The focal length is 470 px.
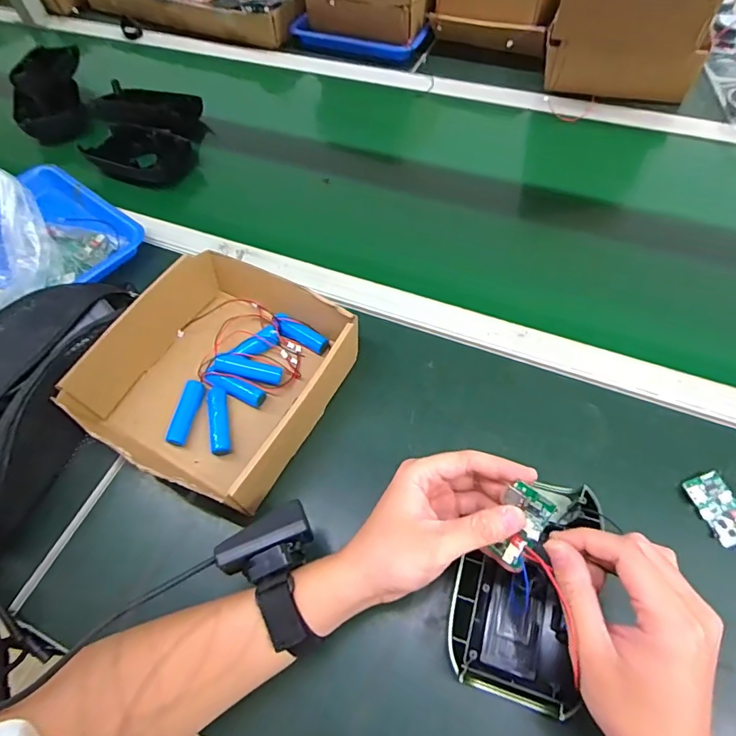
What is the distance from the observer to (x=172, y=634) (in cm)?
33.8

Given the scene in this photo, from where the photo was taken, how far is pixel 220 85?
1.021 meters

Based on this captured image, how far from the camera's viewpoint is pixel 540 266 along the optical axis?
114.3 cm

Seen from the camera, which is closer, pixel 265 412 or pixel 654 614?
pixel 654 614

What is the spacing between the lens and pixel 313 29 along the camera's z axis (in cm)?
85.1

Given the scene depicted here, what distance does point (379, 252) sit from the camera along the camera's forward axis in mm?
1172

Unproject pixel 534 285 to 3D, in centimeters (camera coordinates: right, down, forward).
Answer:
(41.6, -20.6, 116.8)

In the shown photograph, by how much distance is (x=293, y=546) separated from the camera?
1.133 feet

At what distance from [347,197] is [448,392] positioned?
2.443 feet

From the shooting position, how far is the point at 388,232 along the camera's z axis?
3.775ft

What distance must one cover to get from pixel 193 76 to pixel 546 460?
3.567ft

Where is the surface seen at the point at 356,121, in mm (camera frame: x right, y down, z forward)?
(-25, -525, 998)

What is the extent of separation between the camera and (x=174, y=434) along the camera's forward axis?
454 mm

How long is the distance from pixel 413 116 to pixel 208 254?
0.668 meters

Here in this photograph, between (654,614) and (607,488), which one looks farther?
(607,488)

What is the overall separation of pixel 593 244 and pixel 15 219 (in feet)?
3.517

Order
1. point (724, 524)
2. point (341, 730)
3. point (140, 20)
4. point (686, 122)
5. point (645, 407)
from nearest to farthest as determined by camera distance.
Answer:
1. point (341, 730)
2. point (724, 524)
3. point (645, 407)
4. point (686, 122)
5. point (140, 20)

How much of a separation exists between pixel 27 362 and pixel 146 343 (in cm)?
10.8

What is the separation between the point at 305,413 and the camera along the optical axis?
42.6 centimetres

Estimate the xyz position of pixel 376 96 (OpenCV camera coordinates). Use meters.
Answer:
(0.018, -0.562, 0.968)

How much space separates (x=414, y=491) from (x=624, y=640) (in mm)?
144

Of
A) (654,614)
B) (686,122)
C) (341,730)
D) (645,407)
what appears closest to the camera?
(654,614)
